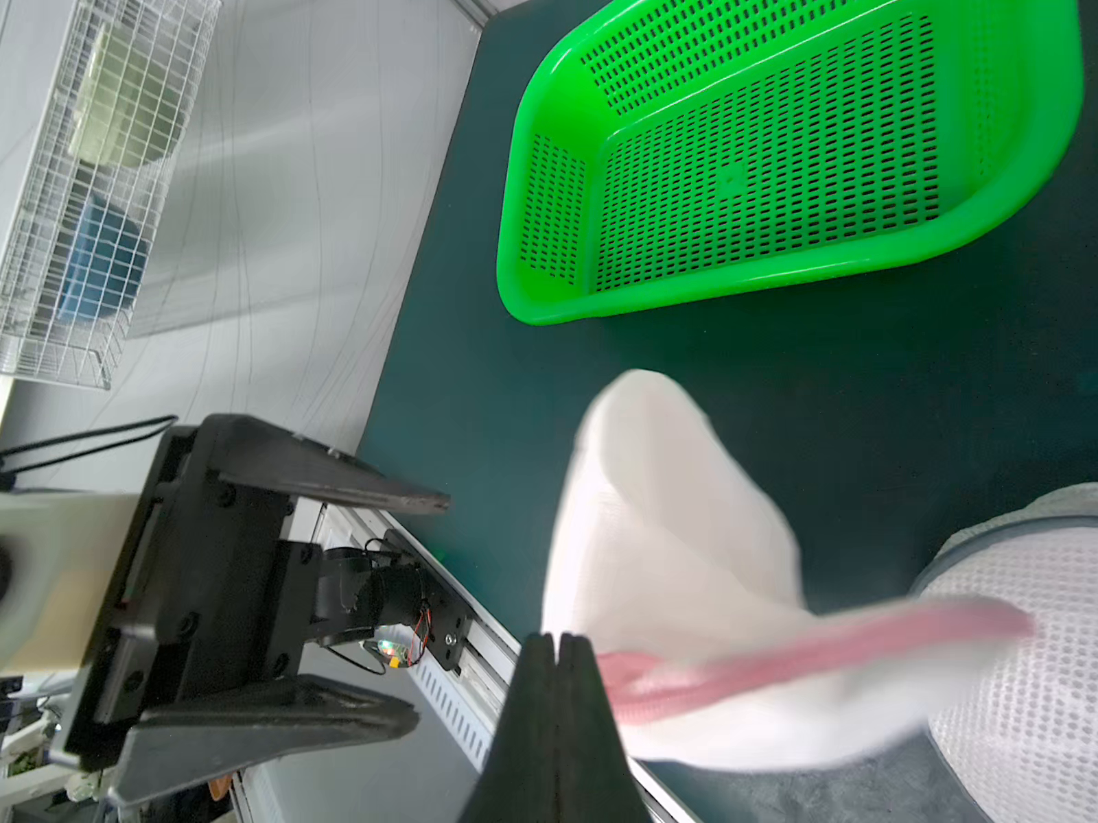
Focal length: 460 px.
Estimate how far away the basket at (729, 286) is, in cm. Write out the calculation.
True size ≈ 39.5 cm
Edges: (509, 162), (1059, 162)
Size in pixels = 1059 - 509 = 550 px
Depth = focal length × true size / size in pixels = 460 × 39.5 / 550 = 33.0 cm
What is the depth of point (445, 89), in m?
0.736
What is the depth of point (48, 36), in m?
0.459
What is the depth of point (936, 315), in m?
0.301
